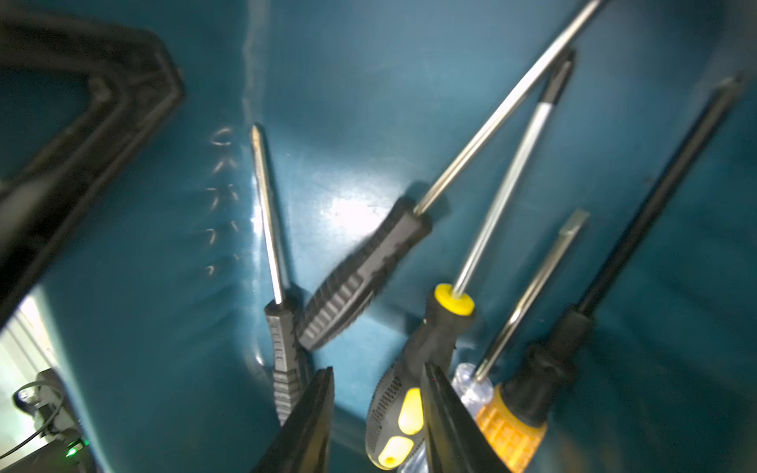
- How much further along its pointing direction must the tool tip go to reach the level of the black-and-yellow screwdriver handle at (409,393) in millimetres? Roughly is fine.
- Around 10 millimeters
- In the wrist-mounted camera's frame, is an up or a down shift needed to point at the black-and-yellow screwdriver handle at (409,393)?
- Down
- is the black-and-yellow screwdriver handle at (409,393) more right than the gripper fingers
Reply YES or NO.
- YES
